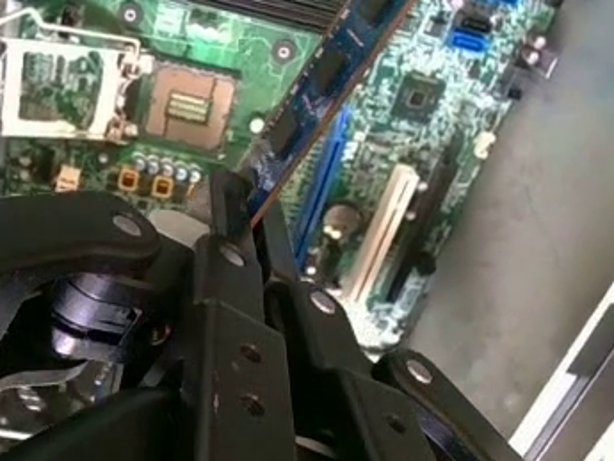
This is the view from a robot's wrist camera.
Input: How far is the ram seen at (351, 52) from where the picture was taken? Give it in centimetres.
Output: Maybe 14.1 cm.
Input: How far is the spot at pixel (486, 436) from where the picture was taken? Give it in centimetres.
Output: Maybe 11.0 cm.
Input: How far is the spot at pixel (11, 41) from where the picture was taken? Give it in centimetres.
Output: Maybe 29.4 cm.
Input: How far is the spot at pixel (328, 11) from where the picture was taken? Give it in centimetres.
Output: Maybe 33.1 cm.
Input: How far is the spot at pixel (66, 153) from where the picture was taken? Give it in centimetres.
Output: Maybe 35.0 cm.
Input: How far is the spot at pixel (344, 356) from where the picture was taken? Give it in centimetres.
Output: Maybe 11.1 cm.
